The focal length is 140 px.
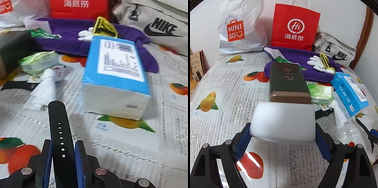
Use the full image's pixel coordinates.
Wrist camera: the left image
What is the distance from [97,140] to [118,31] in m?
0.393

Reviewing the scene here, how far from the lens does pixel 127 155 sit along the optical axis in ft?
0.537

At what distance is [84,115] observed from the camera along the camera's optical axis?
7.92 inches

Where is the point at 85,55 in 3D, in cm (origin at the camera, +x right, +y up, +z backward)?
(-1.7, 8.8, -31.2)

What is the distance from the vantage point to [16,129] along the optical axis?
0.170 meters

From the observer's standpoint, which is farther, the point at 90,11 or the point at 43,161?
the point at 90,11

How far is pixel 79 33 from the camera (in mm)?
395

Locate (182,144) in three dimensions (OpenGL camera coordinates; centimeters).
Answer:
(14.4, -7.2, -18.2)

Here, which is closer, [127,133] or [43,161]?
[43,161]

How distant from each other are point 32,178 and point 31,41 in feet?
1.044

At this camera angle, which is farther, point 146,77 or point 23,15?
point 23,15

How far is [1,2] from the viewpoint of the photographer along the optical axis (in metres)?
0.394

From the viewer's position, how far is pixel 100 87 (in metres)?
0.171

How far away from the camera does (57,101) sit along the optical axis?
0.174 meters

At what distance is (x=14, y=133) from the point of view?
0.165 metres

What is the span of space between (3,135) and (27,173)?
0.132 meters

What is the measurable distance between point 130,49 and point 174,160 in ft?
0.632

